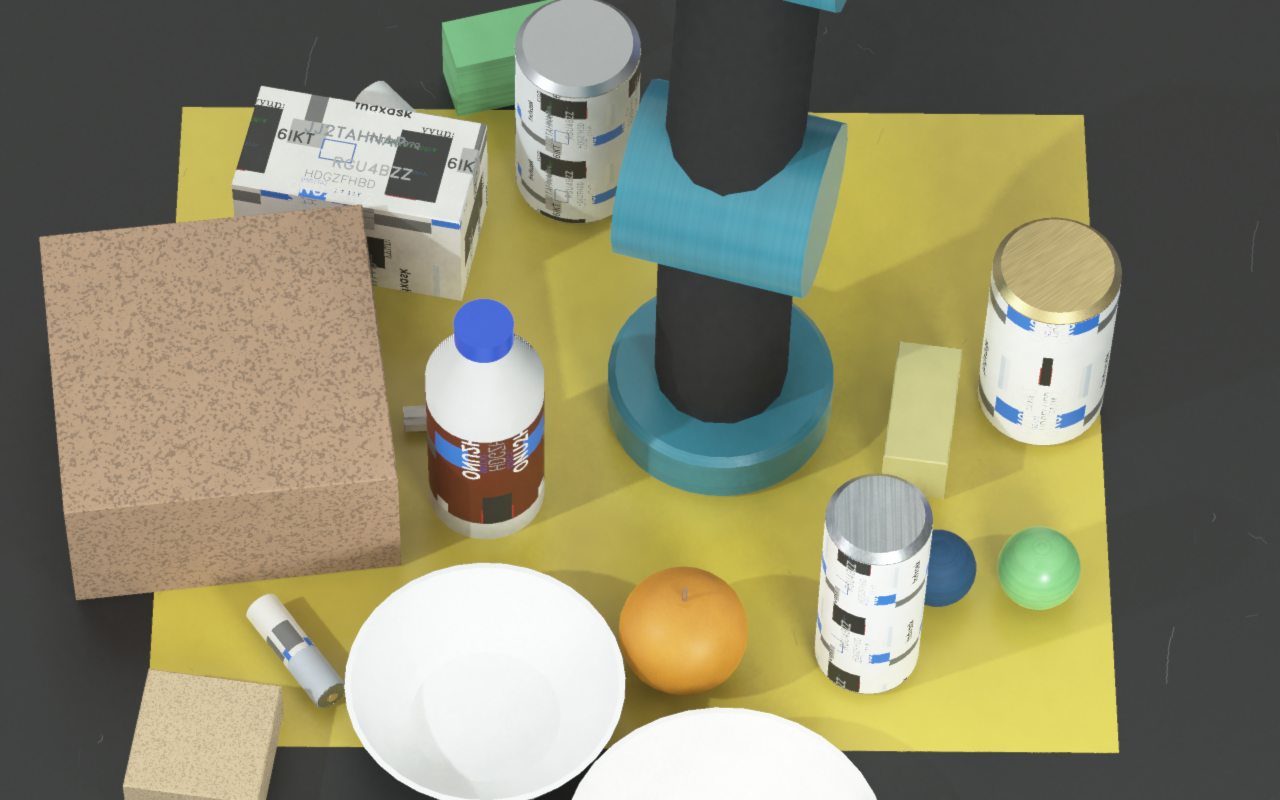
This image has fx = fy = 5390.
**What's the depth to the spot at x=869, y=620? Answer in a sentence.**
The spot at x=869, y=620 sits about 2.68 m away.

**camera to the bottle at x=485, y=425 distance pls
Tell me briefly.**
2.70 m, roughly.

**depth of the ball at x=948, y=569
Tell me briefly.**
Roughly 2.74 m from the viewpoint.

